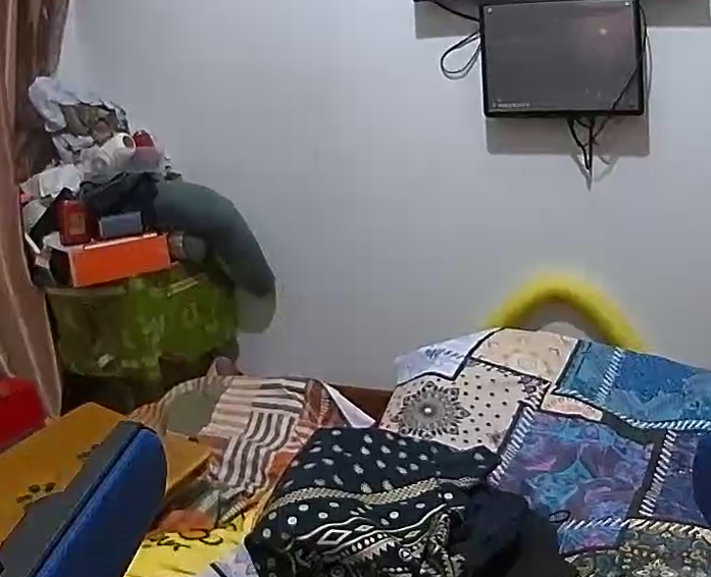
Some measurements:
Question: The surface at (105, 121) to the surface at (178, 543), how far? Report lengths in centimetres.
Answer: 171.4 centimetres

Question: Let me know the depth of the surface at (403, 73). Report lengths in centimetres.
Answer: 160.0 centimetres

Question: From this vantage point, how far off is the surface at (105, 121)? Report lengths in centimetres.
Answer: 198.0 centimetres

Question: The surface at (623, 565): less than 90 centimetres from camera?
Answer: yes

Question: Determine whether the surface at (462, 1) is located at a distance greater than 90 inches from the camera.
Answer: no

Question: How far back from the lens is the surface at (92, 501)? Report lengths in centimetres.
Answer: 9.7 centimetres

